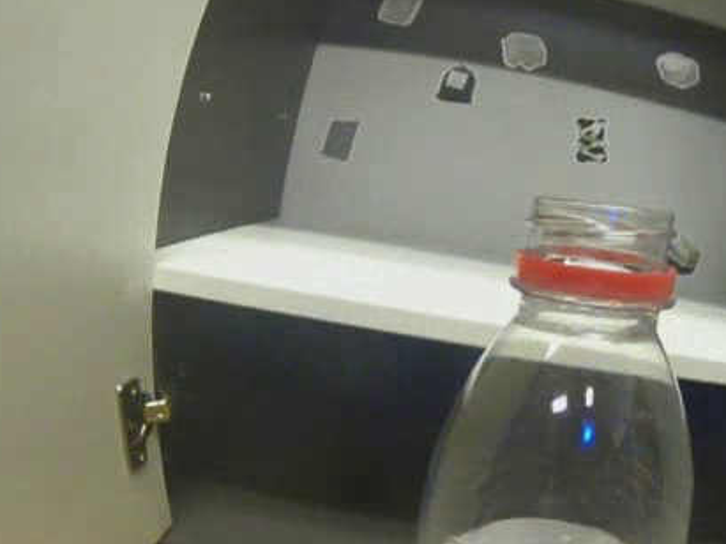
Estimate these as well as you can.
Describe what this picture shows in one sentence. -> A clear, open-topped bottle with a red ring around its neck stands in front of an open cabinet with a white shelf and several stickers or patches on its dark and grey inner surfaces.
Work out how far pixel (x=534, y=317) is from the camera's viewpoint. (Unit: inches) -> 3.9
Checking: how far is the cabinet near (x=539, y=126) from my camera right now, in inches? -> 20.6
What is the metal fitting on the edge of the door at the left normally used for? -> It is a hinge, used to attach a door and let it swing open and shut.
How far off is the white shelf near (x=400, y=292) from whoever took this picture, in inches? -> 13.3
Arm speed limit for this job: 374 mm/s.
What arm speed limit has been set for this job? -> The arm speed limit is 374 mm/s.
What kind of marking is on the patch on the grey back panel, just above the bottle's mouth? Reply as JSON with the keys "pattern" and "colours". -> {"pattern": "irregular blotches", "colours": ["black", "white"]}
